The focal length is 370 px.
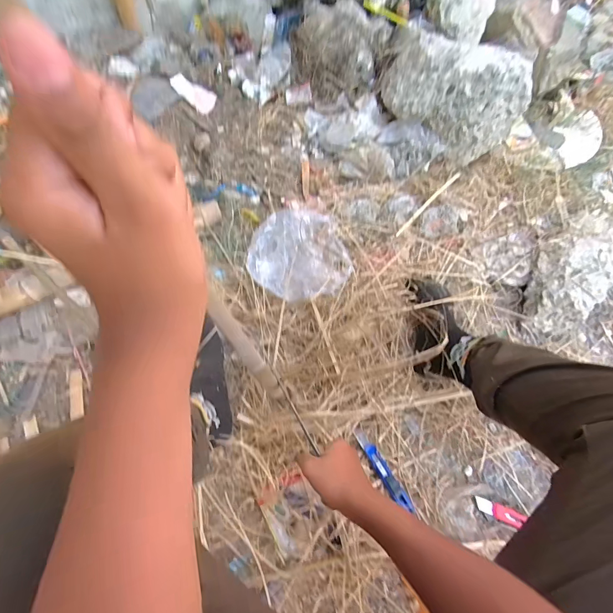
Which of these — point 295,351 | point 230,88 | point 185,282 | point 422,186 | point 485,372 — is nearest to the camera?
point 185,282

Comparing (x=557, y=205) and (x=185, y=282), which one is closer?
(x=185, y=282)

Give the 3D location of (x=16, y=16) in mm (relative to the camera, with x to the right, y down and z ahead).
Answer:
(-84, -84, 106)

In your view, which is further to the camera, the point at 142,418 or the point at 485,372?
the point at 485,372

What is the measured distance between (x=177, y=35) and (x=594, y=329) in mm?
1345

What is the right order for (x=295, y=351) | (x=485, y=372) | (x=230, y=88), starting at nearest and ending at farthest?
1. (x=485, y=372)
2. (x=295, y=351)
3. (x=230, y=88)

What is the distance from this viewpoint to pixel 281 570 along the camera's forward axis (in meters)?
0.57

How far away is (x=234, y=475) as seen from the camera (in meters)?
0.62

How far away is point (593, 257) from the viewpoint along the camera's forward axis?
79.1 cm

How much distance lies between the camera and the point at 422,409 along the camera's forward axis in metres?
0.71

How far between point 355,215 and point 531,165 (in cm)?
53.2

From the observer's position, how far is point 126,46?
41.59 inches

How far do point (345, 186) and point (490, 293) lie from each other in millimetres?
431

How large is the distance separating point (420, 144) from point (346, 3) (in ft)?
1.52

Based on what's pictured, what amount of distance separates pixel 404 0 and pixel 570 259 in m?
0.87

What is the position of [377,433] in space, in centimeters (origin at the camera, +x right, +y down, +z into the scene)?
(13.1, 23.4, 68.4)

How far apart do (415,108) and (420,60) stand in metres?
0.12

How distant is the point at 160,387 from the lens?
181 millimetres

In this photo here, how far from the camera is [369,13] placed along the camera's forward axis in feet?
3.35

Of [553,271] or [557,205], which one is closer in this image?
[553,271]

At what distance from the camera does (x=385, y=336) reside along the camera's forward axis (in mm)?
743

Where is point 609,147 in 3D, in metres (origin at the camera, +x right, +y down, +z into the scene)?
(0.835, -0.438, 1.018)

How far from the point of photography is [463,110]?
875 millimetres
